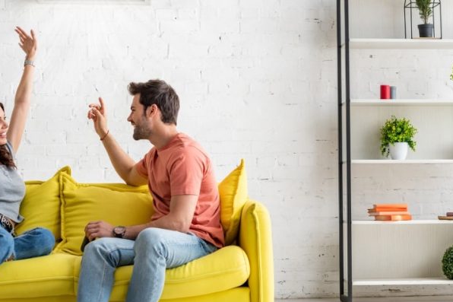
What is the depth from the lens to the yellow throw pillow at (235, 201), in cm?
309.0
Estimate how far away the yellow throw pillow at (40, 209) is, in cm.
327.9
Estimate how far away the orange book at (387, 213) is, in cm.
434.8
